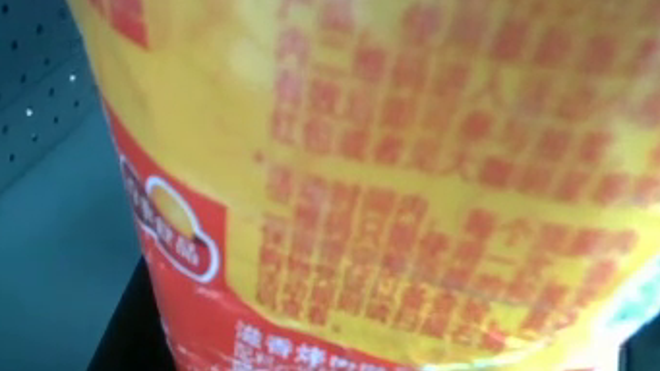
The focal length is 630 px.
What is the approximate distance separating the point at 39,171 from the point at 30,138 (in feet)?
0.086

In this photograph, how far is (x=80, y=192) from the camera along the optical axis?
43.4 centimetres

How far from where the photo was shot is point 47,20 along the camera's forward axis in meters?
0.407

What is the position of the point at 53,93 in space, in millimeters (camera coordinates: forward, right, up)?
(436, -197, 66)

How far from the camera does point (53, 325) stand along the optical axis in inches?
13.74

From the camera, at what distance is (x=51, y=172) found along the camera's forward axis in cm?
44.0

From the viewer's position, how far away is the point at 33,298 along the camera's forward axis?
1.180 feet

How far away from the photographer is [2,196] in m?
0.412

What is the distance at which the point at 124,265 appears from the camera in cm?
39.4

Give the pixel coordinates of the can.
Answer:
[399, 159]

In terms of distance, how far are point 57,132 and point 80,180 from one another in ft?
0.148

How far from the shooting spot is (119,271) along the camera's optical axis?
389mm

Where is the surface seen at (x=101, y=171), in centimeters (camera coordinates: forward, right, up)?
(45.5, -16.9, 1.1)
